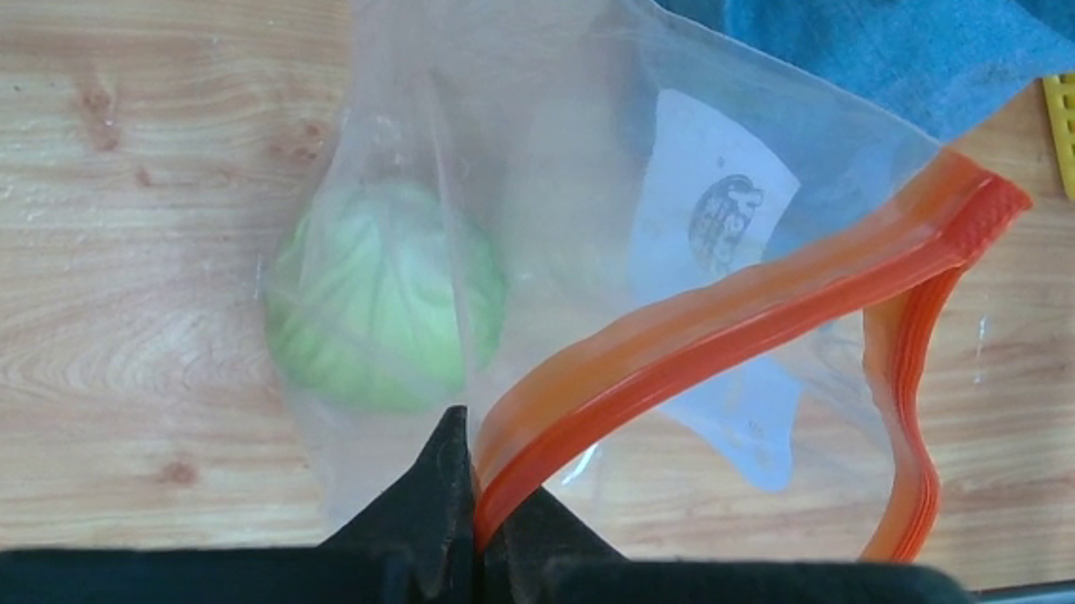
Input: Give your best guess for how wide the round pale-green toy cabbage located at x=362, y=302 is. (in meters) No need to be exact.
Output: About 0.11 m across.
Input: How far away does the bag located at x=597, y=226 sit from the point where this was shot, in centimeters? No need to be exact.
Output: It's about 38 cm away.
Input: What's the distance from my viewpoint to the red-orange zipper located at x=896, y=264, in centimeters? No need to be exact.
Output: 10 cm or so.
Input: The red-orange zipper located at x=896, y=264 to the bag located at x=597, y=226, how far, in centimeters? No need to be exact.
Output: 28 cm or so.
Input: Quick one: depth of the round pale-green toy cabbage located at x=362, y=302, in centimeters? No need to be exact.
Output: I'd estimate 35 cm.
